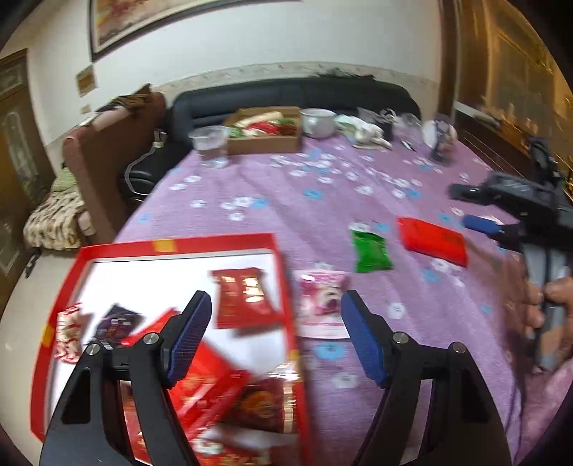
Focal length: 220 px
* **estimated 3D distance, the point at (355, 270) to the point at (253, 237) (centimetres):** 11.4
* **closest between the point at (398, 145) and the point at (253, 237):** point at (253, 237)
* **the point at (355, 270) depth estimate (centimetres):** 22.3
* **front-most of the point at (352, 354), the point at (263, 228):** point at (352, 354)
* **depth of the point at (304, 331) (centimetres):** 17.0
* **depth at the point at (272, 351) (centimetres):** 16.4
